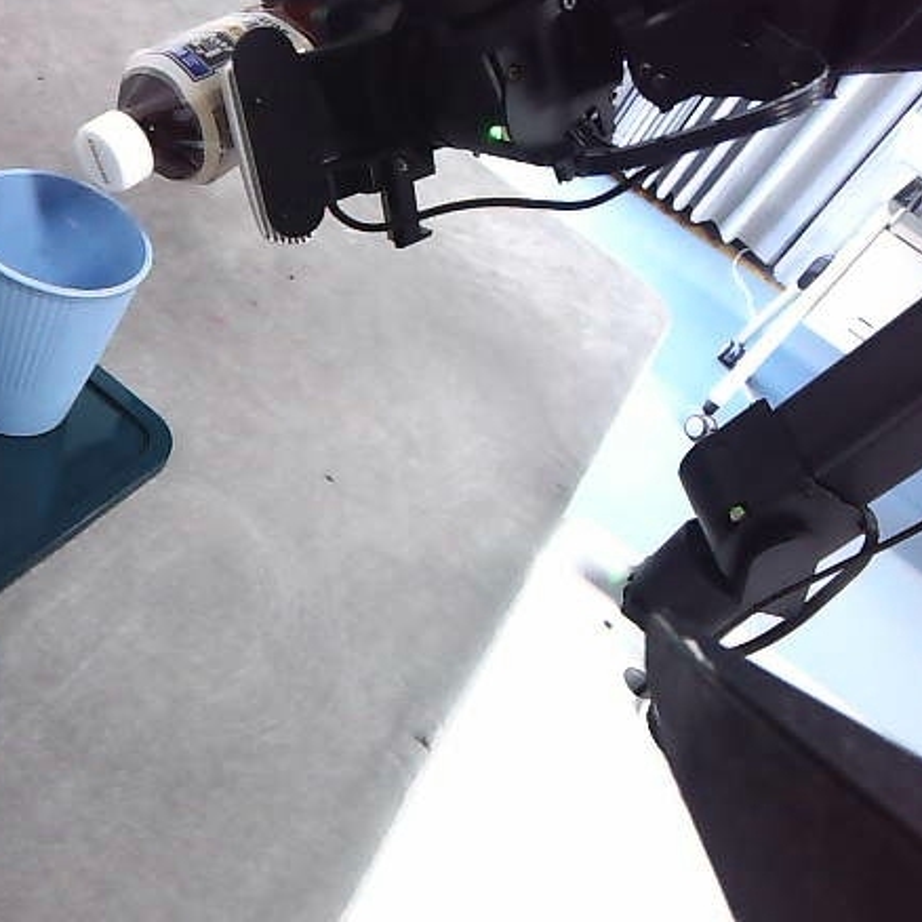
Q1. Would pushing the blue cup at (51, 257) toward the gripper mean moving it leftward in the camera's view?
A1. No.

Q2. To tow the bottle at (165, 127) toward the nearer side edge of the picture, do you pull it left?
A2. Yes.

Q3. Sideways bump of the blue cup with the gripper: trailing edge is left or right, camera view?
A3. Right.

